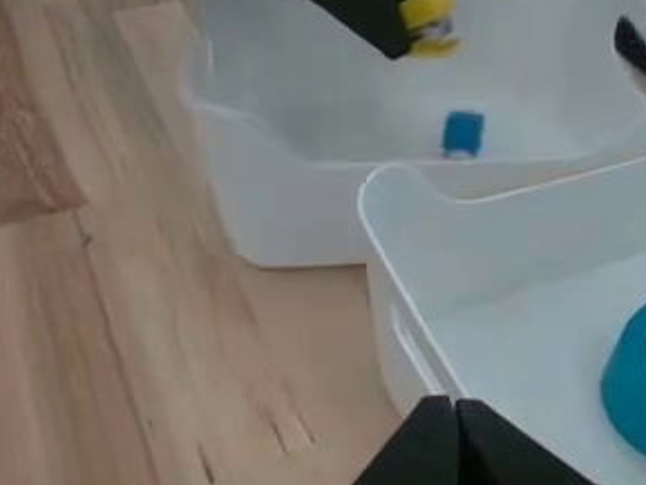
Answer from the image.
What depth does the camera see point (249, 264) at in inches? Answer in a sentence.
In this image, the depth of point (249, 264) is roughly 12.7in.
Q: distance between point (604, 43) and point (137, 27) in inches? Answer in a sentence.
The vector from point (604, 43) to point (137, 27) has a length of 11.2in.
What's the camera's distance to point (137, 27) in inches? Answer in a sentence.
The camera is separated from point (137, 27) by 18.8in.
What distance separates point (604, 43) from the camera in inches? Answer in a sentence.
The range from the camera to point (604, 43) is 13.7in.
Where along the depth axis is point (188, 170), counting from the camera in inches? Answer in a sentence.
The camera is separated from point (188, 170) by 14.6in.
